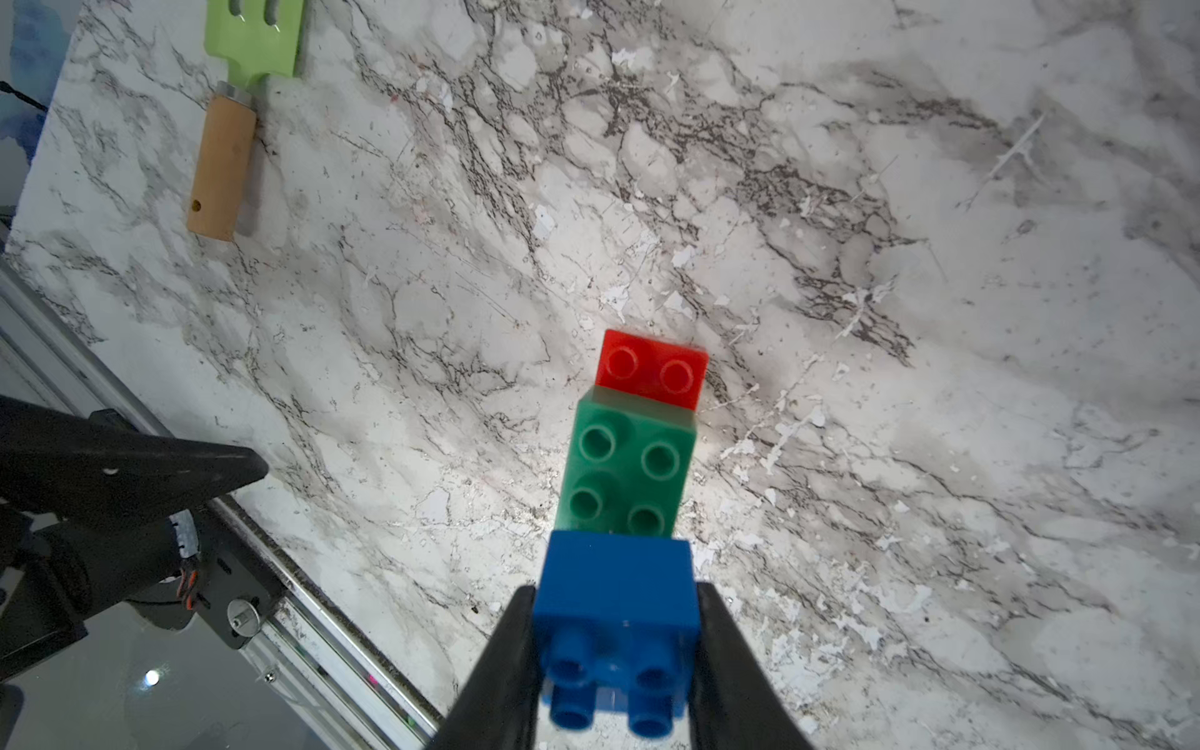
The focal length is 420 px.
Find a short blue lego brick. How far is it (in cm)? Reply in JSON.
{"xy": [614, 605], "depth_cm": 8.3}
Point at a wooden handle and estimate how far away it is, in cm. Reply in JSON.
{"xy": [227, 139], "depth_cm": 25.9}
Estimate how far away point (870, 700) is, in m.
0.241
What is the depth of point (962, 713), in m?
0.231
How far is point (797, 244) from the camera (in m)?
0.216
